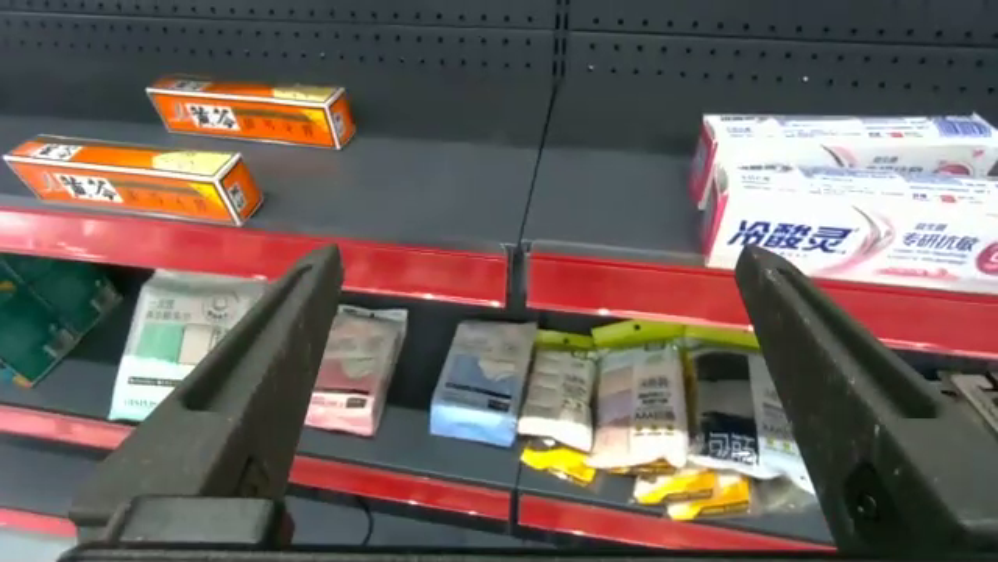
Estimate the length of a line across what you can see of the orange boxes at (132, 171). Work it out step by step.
Physical size ~ 4.9 cm
Opposite edges: (128, 208), (136, 148)
Size in pixels = sqrt((136 - 128)**2 + (208 - 148)**2) = 61 px
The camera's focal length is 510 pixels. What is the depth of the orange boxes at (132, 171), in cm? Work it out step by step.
Depth = focal length * physical size / size in pixels = 510 * 4.9 / 61 = 41.0 cm
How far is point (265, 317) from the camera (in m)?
0.10
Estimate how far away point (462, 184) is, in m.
0.43
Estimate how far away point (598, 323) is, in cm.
81.0
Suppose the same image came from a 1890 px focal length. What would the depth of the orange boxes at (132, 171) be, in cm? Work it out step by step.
Depth = focal length * physical size / size in pixels = 1890 * 4.9 / 61 = 151.8 cm
